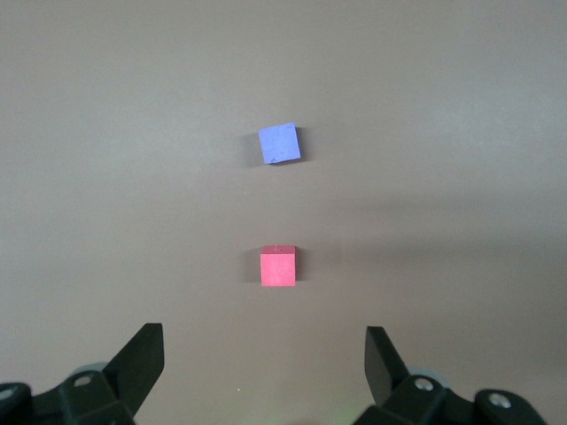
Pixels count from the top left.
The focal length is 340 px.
According to the camera on the gripper, do we move up or down to point at the purple-blue block at <278, 139>?
Nudge it up.

So if I just push forward from here, do I pass within 2 centimetres of the red-pink block at <276, 257>?
No

How much reach is still needed along the approach axis to get level with the purple-blue block at <278, 139>?
About 42.2 centimetres, forward only.

How far must the end effector move forward until its tips are level with the red-pink block at <276, 257>?
43.5 centimetres along the approach axis.

